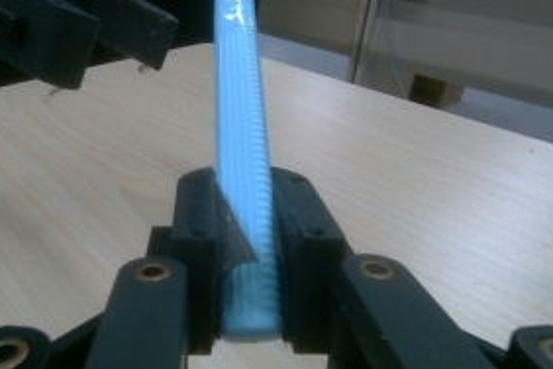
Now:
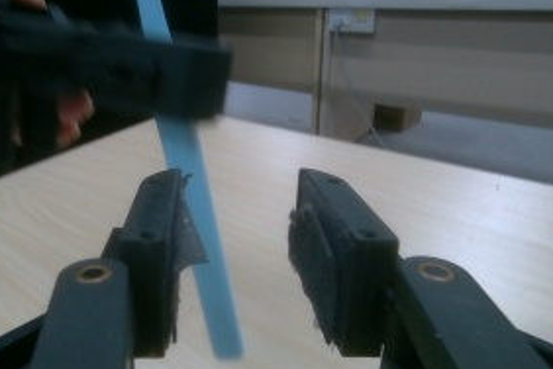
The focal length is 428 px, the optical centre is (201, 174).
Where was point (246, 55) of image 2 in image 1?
[286, 8]
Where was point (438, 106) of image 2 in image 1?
[482, 83]
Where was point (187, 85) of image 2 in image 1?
moved
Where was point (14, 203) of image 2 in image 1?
[24, 107]
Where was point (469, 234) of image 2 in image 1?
[491, 190]
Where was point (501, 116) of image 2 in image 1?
[549, 101]
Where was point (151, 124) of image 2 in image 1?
[175, 52]
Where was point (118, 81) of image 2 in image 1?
moved
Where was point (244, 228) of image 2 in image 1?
hidden
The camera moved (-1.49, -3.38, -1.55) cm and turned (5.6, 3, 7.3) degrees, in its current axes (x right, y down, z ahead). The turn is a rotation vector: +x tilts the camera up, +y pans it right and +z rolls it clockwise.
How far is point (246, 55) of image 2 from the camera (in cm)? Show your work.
Same point in image 1: (286, 8)
Lens distortion: small
Without the rotation = (286, 8) rotated by (-5.6, -3, -7.3) degrees = (242, 48)
Parallax in y = 48 - 55 = -7 px, too small to triangulate
Depth by eye ~ 192.5 cm
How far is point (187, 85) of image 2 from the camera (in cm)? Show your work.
Same point in image 1: it moved, so can't triangulate
Depth by eye ~ 12.9 cm
